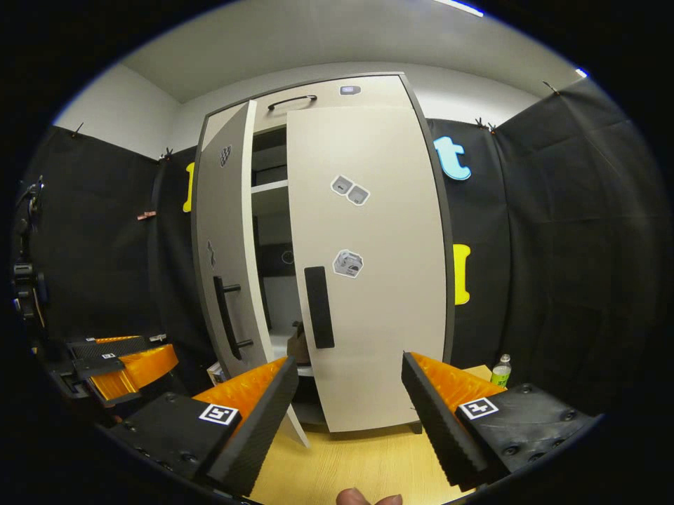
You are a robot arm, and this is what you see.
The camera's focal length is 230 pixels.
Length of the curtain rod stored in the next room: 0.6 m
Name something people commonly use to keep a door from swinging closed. A doorstop
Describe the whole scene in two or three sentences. A tall, pale cabinet with dark handles and a few stickers stands on a light wood-grain surface, with its left door ajar. Black fabric hangs on both sides, with a blue letter t and yellow shapes on it. Black and orange gripper fingers with printed square markers reach in from the bottom.
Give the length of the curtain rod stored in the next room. 0.6 m
Okay, pixel (234, 108) versus pixel (405, 333): which one's closer to the camera? It's pixel (405, 333).
what depth is pixel (404, 182) at
I need it in millimeters. Pixel (404, 182) sits about 357 millimetres away.
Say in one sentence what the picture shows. The picture is a fisheye view of a gripper in front of a tall, pale two-door cabinet surrounded by black curtains.
Now find how far pixel (404, 182) is from the point at (369, 210). I need it in millimeters. About 87 millimetres, straight-line.
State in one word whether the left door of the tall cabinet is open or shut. Open
